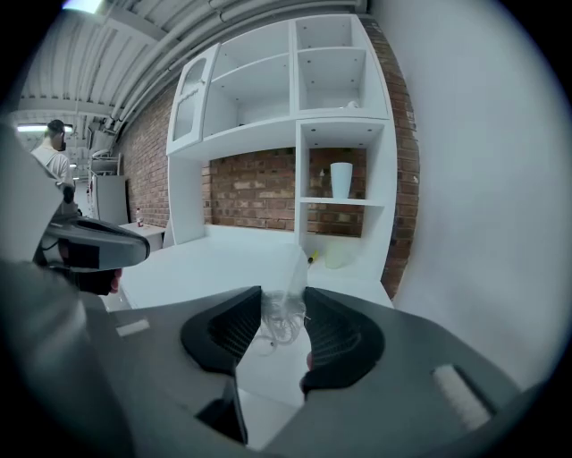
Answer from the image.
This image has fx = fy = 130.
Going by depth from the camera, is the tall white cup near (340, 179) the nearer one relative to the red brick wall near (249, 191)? Yep.
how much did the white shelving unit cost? i can't tell the price of the shelving unit from a photo.
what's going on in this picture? a gripper with black fingers is holding something clear and crinkly in front of a white desk with shelves, with brick walls behind it and a person in a cap off to the left.
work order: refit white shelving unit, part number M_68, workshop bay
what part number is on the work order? part number M_68
